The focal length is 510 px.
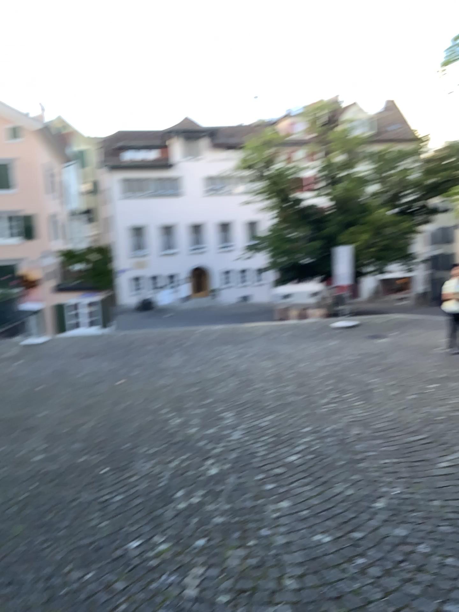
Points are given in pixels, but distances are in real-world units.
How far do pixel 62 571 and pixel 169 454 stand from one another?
1.66m

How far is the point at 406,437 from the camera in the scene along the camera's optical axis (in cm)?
412

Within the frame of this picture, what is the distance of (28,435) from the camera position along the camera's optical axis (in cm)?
490

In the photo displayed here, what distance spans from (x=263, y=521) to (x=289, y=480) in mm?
603

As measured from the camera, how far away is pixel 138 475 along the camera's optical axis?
3.65m

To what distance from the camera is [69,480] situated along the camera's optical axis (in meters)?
3.65

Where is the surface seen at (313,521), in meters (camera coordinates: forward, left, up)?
(2.77, -0.46, -1.20)

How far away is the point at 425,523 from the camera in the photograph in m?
2.67

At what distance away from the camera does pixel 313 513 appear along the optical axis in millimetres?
2857

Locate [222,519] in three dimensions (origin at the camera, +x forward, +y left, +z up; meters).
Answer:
(2.86, 0.03, -1.23)

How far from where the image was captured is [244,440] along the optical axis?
435cm

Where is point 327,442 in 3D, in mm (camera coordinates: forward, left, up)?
(4129, -799, -1153)

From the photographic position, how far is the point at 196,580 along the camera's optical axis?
2.27 meters

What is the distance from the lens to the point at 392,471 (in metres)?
3.43

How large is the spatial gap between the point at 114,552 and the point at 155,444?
5.75ft
